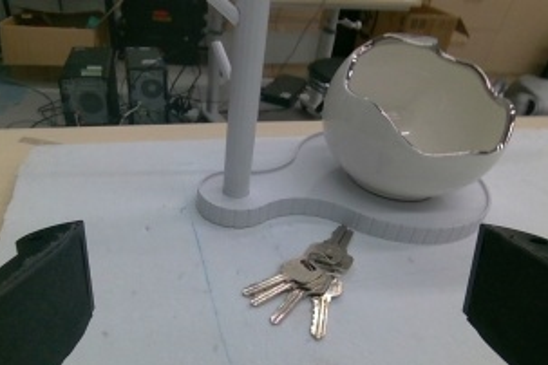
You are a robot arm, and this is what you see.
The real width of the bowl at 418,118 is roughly 12.7cm.
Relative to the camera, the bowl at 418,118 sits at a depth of 34.3cm.
